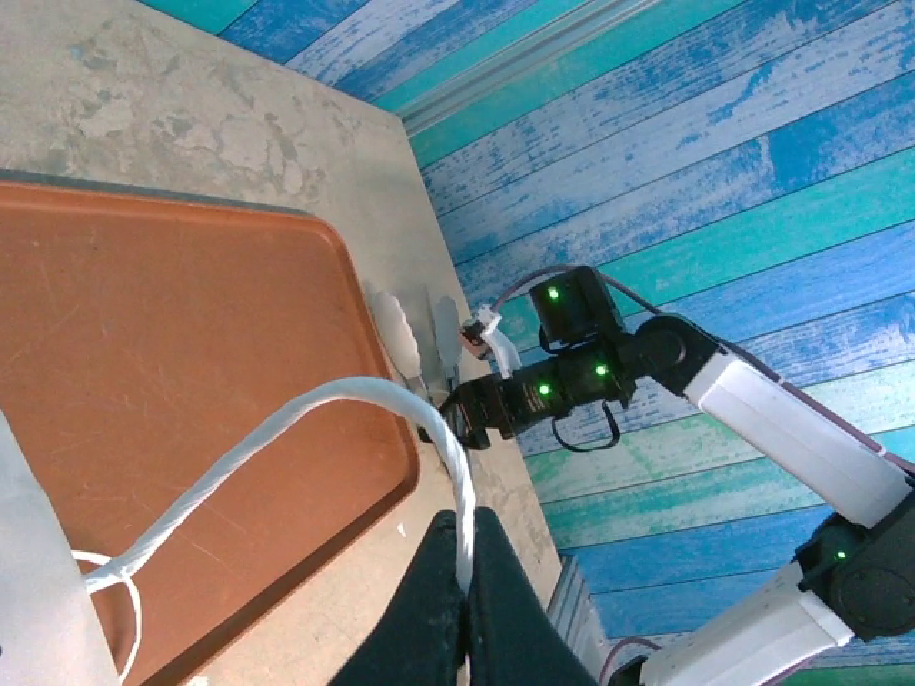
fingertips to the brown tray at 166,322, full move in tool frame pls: Left 186 millimetres, down 73 millimetres, forward 245 millimetres
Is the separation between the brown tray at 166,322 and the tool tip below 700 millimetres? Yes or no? Yes
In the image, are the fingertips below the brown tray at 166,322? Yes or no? Yes
